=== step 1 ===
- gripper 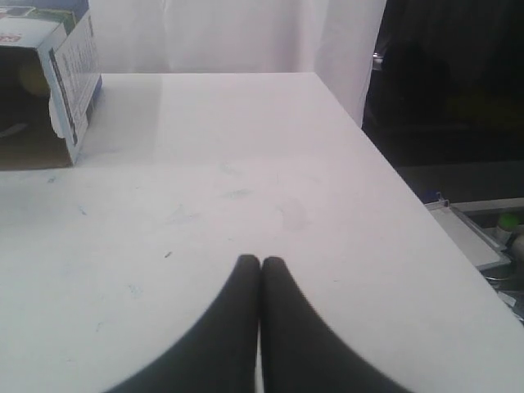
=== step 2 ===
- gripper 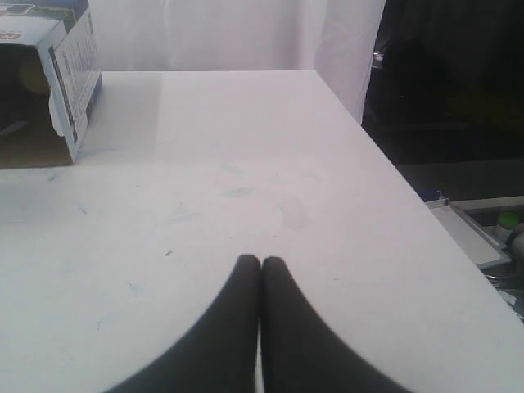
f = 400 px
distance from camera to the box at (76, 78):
493 mm.
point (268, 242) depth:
365 mm.
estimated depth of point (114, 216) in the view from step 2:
386 mm.
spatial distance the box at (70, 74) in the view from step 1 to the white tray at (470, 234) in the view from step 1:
1372 mm.
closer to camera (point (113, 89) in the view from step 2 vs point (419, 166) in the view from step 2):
Point (113, 89) in the view from step 2.
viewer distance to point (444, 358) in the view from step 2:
280 mm.
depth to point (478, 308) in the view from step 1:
318 mm.
